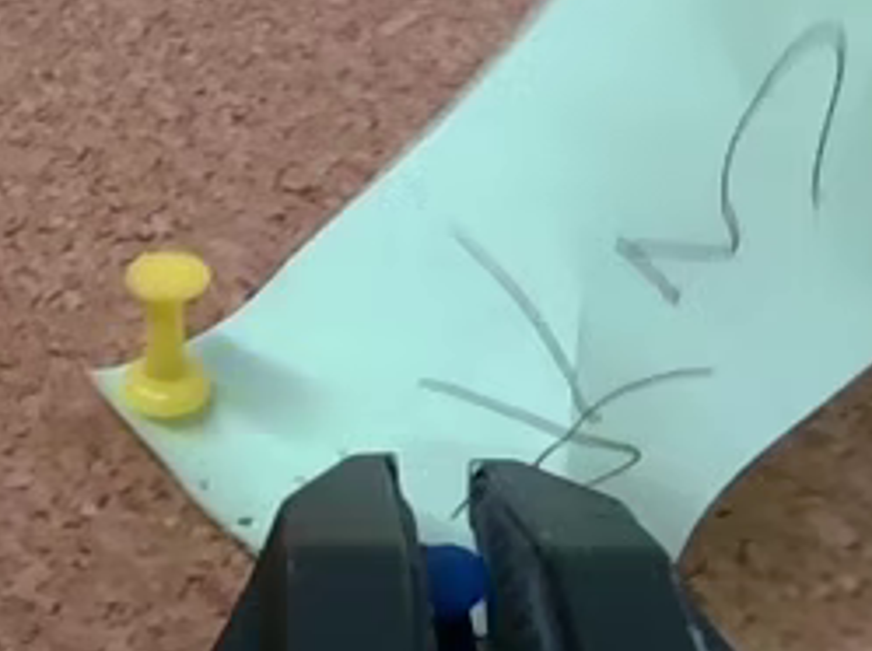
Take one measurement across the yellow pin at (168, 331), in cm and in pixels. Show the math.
Real span ≈ 1.4 cm
Edges: (168, 253), (168, 421)
Span in the image = 421 − 253 = 168 px
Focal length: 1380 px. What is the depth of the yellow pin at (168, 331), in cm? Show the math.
Depth = focal length × real span / span in the image = 1380 × 1.4 / 168 = 11.5 cm
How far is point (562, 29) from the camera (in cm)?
13.0
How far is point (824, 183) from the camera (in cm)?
11.2
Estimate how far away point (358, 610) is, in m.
0.075
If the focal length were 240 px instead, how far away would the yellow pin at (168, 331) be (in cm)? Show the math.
Depth = focal length × real span / span in the image = 240 × 1.4 / 168 = 2.0 cm
